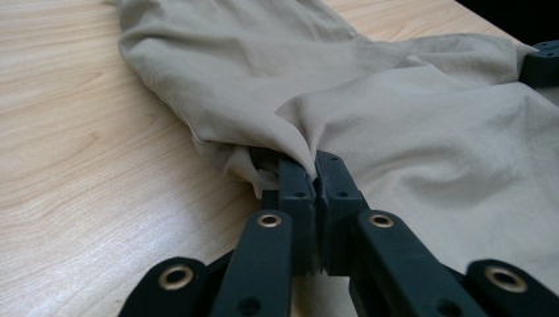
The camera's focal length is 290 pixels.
Operator: What is the true 3D distance from the beige fabric at (297, 141) to point (234, 198)?
Robot: 102 mm
Operator: What is the true 3D distance from point (269, 62) to point (352, 23)?
Robot: 190 mm
Operator: What is the true 3D distance from point (376, 251) to point (183, 263)?
Robot: 41 mm
Operator: What is the true 3D distance from point (332, 211) to point (298, 107)?
Robot: 94 mm
Operator: The beige fabric at (297, 141) is how far from the camera?
Robot: 111 mm
Operator: Need depth of point (234, 198) from the camera.
Robot: 199 mm
